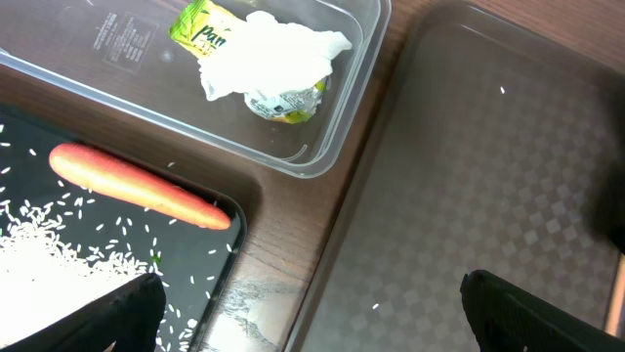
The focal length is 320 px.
(1) What size is the carrot along its longest edge? I need it in inches. Digits only.
Solution: 5.4
(2) How far is the black tray at <186, 243> from me, looking through this camera? I need it in inches. Digits only.
Solution: 10.1
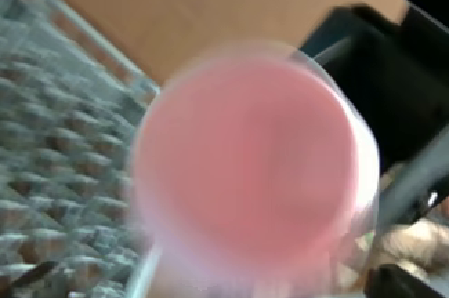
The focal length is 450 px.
(3) How far is the pink cup from me, looking through this camera? I need it in inches. Digits only.
Solution: 4.9
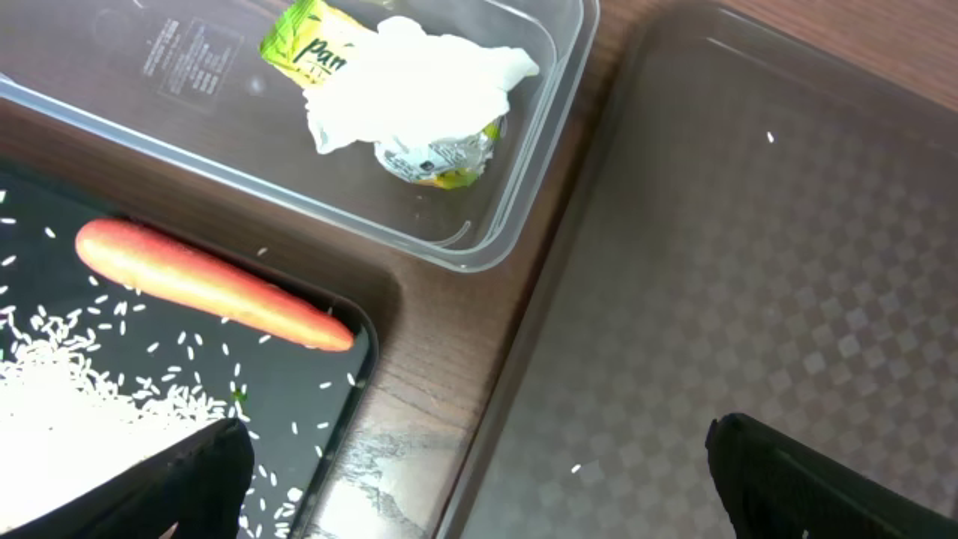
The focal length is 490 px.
(4) How far is the carrot from me, looking through this camera? I need it in inches. Digits only.
Solution: 9.0
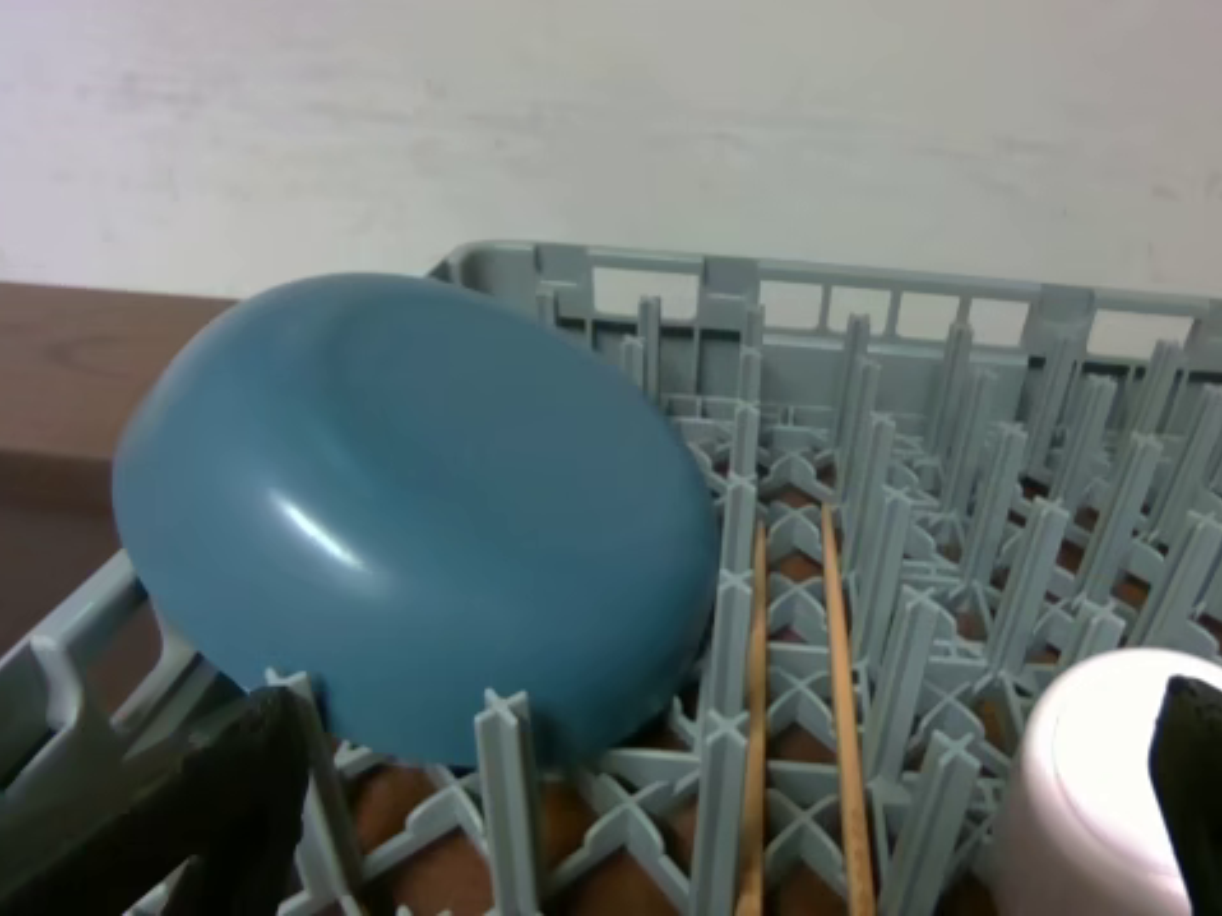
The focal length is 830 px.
(5) How far is the blue plate from me, looking through this camera? I need it in inches. Digits only.
Solution: 8.5
